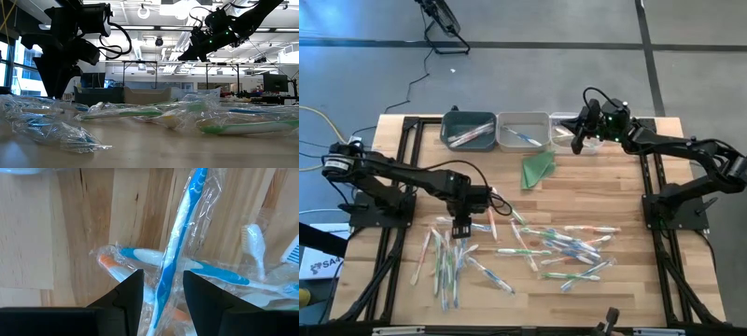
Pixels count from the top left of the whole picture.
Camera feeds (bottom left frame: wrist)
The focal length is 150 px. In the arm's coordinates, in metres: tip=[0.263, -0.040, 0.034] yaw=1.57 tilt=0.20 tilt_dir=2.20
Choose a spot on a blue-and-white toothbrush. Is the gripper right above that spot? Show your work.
Blue-and-white toothbrush: at (180, 238)
Where the gripper would land: (162, 276)
Error right in the image ≈ 0.014 m
Error up in the image ≈ 0.028 m
Image right, in the arm's axes = (cos(yaw), sin(yaw)) = (cos(1.57), sin(1.57)) = (0.001, 1.000)
Image up, in the arm's axes = (-sin(yaw), cos(yaw)) = (-1.000, 0.001)
Move = error right * image right + error up * image up = 0.014 * (0.001, 1.000) + 0.028 * (-1.000, 0.001) = (-0.028, 0.014) m
New position = tip + move = (0.263, -0.040) + (-0.028, 0.014) = (0.235, -0.026) m
Distance to move = sqrt((-0.028)^2 + 0.014^2) = 0.031 m
Lined up (within 0.02 m)? 0.031 >= 0.02, so no
